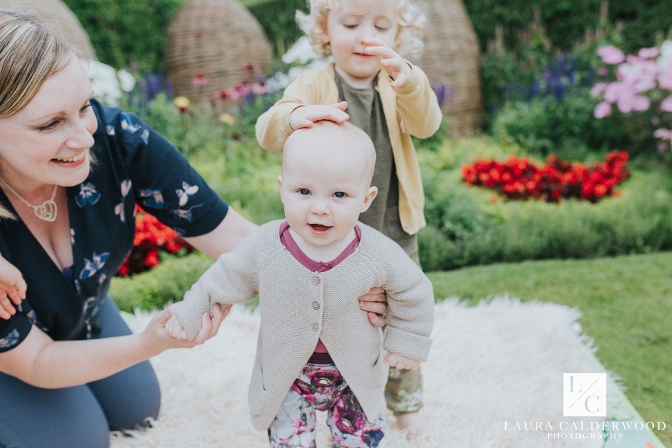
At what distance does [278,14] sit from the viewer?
8062 millimetres

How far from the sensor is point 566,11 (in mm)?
7312

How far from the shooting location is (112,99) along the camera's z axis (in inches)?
197

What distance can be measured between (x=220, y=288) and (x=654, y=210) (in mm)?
3602

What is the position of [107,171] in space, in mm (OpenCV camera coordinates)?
(-768, -178, 1945)

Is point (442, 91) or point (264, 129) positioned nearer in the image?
point (264, 129)

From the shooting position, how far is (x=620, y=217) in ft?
13.3

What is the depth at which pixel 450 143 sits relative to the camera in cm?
607

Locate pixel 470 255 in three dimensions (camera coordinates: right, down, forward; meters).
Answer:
(0.91, 0.21, 3.92)

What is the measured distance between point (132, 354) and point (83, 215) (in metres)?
0.50

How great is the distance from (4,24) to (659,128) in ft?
17.0

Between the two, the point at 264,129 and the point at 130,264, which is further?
the point at 130,264

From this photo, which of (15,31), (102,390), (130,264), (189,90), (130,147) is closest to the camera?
(15,31)

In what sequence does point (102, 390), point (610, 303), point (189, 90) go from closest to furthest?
point (102, 390), point (610, 303), point (189, 90)

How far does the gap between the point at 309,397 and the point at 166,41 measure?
6584 millimetres

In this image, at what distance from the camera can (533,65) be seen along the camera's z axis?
6629 millimetres

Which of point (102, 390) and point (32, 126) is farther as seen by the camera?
point (102, 390)

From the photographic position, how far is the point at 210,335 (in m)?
1.60

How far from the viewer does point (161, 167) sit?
6.51ft

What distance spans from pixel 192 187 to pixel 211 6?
18.6 feet

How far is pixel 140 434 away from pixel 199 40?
562 centimetres

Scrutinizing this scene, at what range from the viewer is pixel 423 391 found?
2.43 m

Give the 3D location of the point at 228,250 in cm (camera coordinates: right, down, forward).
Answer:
(-38, 9, 206)
